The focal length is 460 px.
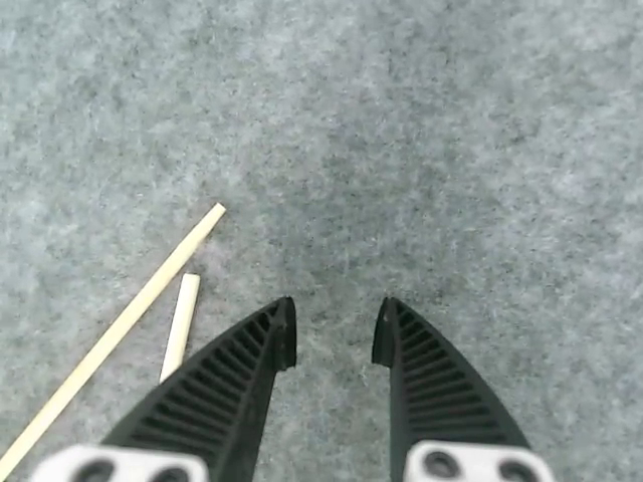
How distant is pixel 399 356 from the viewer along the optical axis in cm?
10.5

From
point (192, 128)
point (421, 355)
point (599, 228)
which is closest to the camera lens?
point (421, 355)

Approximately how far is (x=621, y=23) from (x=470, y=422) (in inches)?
5.32

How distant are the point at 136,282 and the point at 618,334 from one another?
15.4 centimetres

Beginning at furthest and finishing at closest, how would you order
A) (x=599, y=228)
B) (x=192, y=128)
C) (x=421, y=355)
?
1. (x=192, y=128)
2. (x=599, y=228)
3. (x=421, y=355)

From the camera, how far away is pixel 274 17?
161mm

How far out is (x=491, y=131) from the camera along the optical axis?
5.77 inches

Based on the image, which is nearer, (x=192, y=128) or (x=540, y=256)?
(x=540, y=256)

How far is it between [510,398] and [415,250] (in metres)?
0.052

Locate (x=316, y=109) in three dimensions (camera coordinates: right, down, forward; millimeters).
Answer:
(0, -42, 155)

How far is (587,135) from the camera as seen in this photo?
142 mm

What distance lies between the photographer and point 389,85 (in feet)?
0.500

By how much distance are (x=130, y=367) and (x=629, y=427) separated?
15.6 centimetres

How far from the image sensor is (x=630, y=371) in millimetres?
133

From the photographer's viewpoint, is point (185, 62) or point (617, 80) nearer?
point (617, 80)

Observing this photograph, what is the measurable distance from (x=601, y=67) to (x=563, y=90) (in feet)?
0.044

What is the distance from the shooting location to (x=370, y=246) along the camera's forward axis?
0.484 feet

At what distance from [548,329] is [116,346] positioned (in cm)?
14.0

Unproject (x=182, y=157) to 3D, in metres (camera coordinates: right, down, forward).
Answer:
(-0.047, -0.027, 0.161)

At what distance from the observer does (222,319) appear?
15.3 cm

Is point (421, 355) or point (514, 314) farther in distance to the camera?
point (514, 314)

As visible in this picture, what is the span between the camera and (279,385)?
14.8 centimetres

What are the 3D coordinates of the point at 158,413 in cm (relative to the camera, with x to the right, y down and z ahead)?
(-2.9, 3.2, 8.3)
